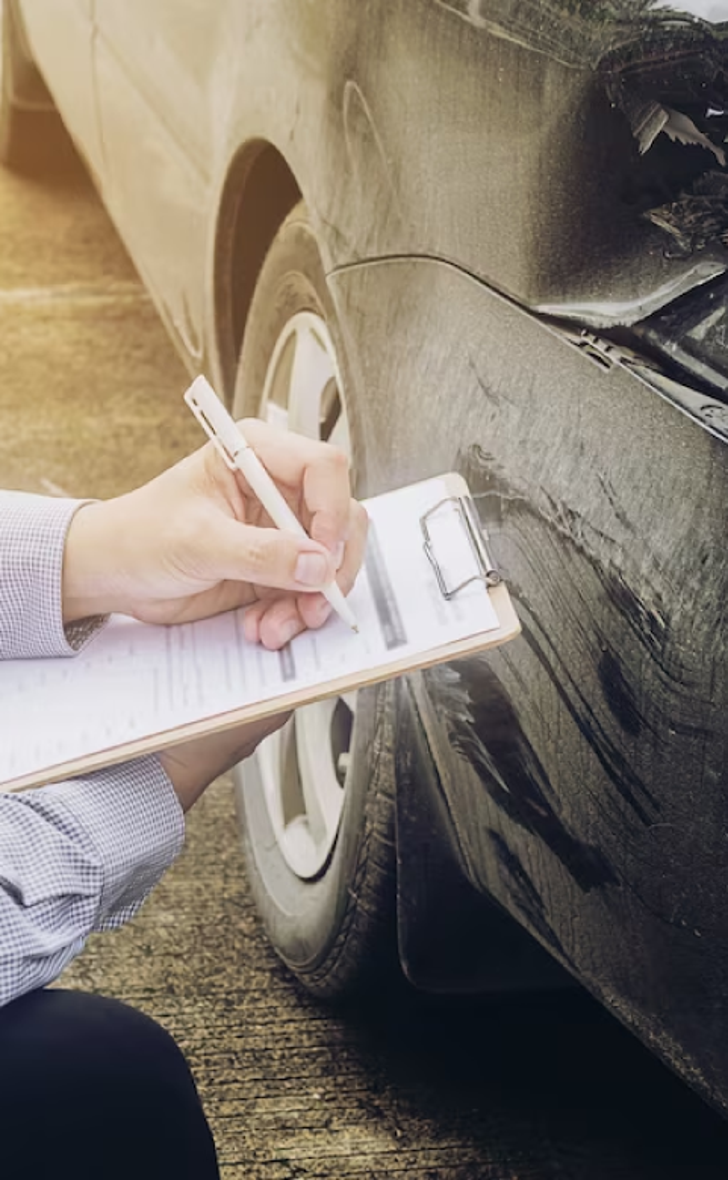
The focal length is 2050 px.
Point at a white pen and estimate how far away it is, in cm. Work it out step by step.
Location: (252, 474)
Edges: (194, 380), (357, 628)
Apparent size = sqrt((357 - 194)^2 + (628 - 380)^2) = 297 px
Real size ≈ 15.1 cm
Distance = focal length * real size / apparent size = 2050 * 15.1 / 297 = 104.2 cm
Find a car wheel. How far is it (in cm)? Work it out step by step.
Location: (336, 737)
Edges: (288, 217), (336, 997)
Apparent size = sqrt((336 - 288)^2 + (997 - 217)^2) = 781 px
Real size ≈ 53.6 cm
Distance = focal length * real size / apparent size = 2050 * 53.6 / 781 = 140.7 cm
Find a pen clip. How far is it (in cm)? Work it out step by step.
Location: (215, 421)
Edges: (192, 381), (236, 466)
Apparent size = sqrt((236 - 192)^2 + (466 - 381)^2) = 96 px
Real size ≈ 4.8 cm
Distance = focal length * real size / apparent size = 2050 * 4.8 / 96 = 102.5 cm
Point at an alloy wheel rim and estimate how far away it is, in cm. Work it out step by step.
Location: (318, 725)
Edges: (304, 312), (309, 879)
Apparent size = sqrt((309 - 304)^2 + (879 - 312)^2) = 567 px
Real size ≈ 39.9 cm
Distance = focal length * real size / apparent size = 2050 * 39.9 / 567 = 144.3 cm
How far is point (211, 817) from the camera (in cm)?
166.7
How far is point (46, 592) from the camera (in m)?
1.077
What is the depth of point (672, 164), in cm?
89.3
